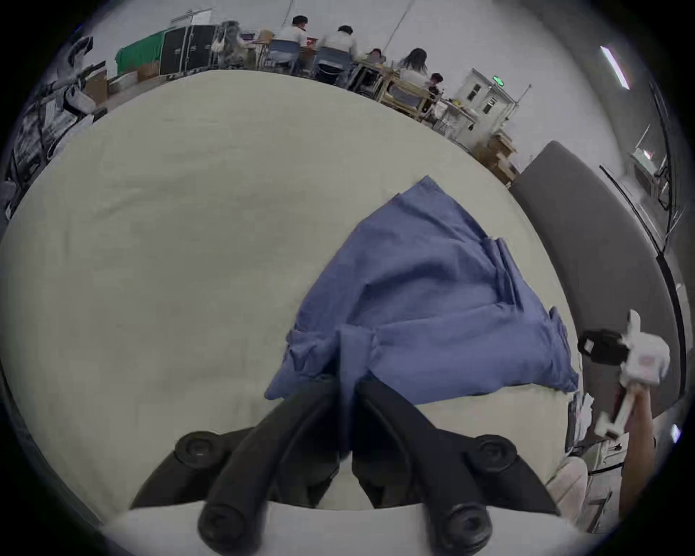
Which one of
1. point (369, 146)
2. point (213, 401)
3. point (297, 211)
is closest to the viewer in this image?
point (213, 401)

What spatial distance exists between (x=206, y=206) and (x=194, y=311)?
12.0 cm

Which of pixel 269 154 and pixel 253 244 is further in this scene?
pixel 269 154

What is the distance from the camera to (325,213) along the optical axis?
23.6cm

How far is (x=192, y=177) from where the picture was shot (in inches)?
7.62

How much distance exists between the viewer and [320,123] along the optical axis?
38.7 cm

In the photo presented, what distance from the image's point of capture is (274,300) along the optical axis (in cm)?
16.5

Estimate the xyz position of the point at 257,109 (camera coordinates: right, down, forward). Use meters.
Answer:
(-0.213, -0.402, 0.346)

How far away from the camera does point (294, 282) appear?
17.9 cm

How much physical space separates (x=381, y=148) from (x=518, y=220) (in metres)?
0.684

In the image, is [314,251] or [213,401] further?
[314,251]

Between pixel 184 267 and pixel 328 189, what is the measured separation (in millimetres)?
201

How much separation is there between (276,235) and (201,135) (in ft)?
0.915

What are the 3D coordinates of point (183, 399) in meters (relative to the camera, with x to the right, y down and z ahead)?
(-0.118, 0.087, 0.099)

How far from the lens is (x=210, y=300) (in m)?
0.144

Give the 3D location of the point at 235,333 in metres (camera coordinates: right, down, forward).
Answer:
(-0.087, 0.042, 0.140)

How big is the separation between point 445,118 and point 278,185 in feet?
12.420

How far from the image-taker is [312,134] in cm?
33.8

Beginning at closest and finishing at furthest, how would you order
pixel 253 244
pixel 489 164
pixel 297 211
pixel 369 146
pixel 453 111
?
pixel 253 244 < pixel 297 211 < pixel 369 146 < pixel 453 111 < pixel 489 164

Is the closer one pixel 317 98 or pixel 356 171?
pixel 356 171

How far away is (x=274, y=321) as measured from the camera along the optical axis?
0.157 meters

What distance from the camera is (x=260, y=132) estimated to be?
0.952ft

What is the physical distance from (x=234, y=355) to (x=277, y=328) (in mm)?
41
